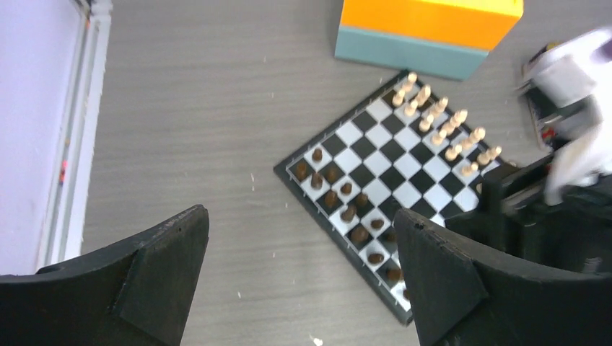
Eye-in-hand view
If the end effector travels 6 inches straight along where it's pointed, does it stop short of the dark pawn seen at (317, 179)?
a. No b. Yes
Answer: b
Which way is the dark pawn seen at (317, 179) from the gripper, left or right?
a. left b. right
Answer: b
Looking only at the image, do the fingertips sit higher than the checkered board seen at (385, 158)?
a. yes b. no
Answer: b
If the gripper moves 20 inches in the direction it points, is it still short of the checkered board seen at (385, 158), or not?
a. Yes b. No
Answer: b
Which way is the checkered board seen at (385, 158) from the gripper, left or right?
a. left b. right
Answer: b
